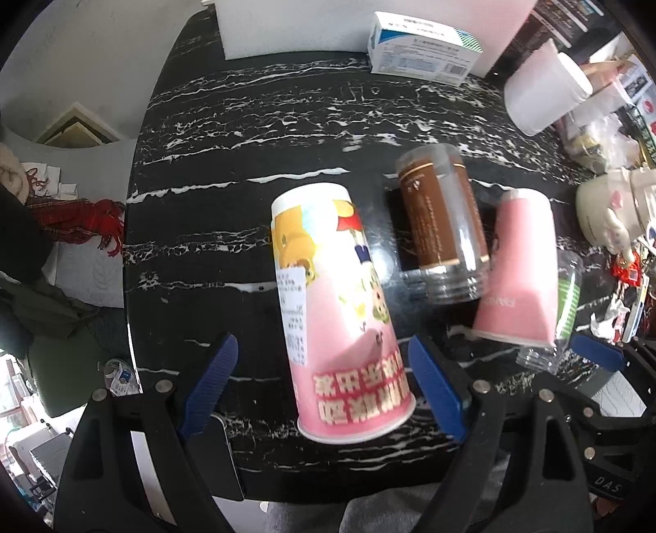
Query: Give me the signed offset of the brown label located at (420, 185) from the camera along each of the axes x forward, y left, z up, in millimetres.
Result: [171, -71, 57]
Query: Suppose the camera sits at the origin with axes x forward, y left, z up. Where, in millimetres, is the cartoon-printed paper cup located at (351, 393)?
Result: [130, -16, -75]
